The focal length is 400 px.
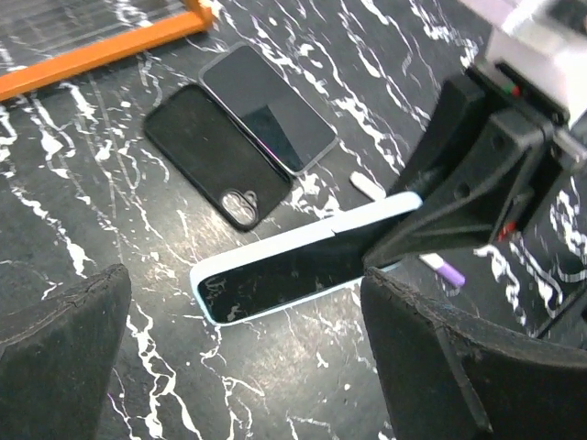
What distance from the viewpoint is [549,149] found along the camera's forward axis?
0.199 metres

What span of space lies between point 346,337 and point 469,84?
0.257 meters

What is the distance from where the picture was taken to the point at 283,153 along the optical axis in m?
0.404

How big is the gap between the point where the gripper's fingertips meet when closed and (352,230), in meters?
0.101

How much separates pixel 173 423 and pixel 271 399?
8.8 centimetres

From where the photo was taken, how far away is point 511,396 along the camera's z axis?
0.066 metres

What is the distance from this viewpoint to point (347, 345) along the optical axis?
15.27 inches

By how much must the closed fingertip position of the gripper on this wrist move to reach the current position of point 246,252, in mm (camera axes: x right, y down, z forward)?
(-9, 0, 78)

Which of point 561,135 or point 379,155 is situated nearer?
point 561,135

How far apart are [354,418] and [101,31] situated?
0.451 meters

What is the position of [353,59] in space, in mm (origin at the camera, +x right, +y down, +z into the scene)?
(67, -182, 458)

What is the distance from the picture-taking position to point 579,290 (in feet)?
1.563

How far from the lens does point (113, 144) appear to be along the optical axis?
36.4 cm

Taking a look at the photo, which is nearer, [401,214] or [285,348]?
[401,214]

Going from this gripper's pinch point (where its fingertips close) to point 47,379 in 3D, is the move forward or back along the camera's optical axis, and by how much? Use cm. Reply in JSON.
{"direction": "back", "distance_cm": 6.7}

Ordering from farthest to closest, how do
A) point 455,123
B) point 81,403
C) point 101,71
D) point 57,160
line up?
point 101,71 > point 57,160 > point 455,123 > point 81,403

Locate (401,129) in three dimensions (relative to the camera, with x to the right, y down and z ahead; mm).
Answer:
(118, -100, 456)

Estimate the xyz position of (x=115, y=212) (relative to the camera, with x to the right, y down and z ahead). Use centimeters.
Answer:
(-16.5, -0.7, 35.2)

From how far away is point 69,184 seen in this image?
345 mm

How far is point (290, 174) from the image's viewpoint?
398 mm

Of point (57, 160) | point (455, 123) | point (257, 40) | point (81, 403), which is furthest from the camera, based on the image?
point (257, 40)

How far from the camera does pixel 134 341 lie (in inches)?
13.16

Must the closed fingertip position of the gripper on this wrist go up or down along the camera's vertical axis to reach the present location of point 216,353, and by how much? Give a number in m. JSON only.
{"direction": "down", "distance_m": 0.102}

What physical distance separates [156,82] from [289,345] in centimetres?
28.9

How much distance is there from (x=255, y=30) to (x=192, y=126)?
13.6cm

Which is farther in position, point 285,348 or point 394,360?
point 285,348

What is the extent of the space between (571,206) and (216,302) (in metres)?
0.457
